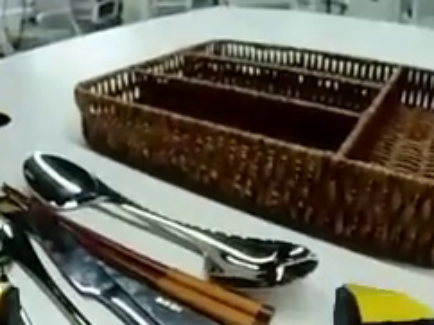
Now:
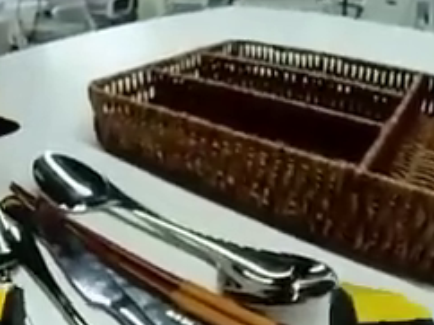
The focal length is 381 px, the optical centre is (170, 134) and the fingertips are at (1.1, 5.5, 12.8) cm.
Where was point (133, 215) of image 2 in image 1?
[122, 209]
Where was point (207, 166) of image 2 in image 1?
[191, 161]
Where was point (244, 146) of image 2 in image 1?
[226, 140]
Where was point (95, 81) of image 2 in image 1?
[82, 83]
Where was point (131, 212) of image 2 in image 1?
[120, 207]
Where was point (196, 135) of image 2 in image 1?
[179, 131]
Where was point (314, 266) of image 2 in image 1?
[294, 249]
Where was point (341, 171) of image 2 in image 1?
[319, 159]
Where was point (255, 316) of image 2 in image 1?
[241, 299]
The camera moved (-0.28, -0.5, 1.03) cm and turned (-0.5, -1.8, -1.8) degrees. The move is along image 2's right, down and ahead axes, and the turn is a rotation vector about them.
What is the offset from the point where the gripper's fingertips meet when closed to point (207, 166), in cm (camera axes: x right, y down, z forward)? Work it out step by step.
In image 1: (191, 161)
Lens distortion: small
Corrected for the turn = (191, 161) rotated by (0.5, 1.8, 1.8) degrees = (202, 159)
Parallax in y = 159 − 166 = -7 px, too small to triangulate
Depth by eye ≈ 26.4 cm
Right of the camera = (x − centre x) × depth ÷ focal length = (207 − 170) × 26.4 ÷ 381 = 2.6 cm
Down from the camera = (y − centre y) × depth ÷ focal length = (166 − 134) × 26.4 ÷ 381 = 2.2 cm
From the fingertips = (right, down, depth) − fingertips = (2.6, 2.2, 26.4) − (1.1, 5.5, 12.8) = (1.5, -3.3, 13.6) cm
Between the fingers? no
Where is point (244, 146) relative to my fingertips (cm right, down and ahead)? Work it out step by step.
In image 1: (226, 140)
Lens distortion: small
Corrected for the turn = (226, 140) rotated by (0.5, 1.8, 1.8) degrees = (238, 139)
Parallax in y = 139 − 146 = -7 px, too small to triangulate
Depth by eye ≈ 23.5 cm
Right of the camera = (x − centre x) × depth ÷ focal length = (244 − 170) × 23.5 ÷ 381 = 4.6 cm
Down from the camera = (y − centre y) × depth ÷ focal length = (146 − 134) × 23.5 ÷ 381 = 0.7 cm
From the fingertips = (right, down, depth) − fingertips = (4.6, 0.7, 23.5) − (1.1, 5.5, 12.8) = (3.5, -4.8, 10.7) cm
Between the fingers? no
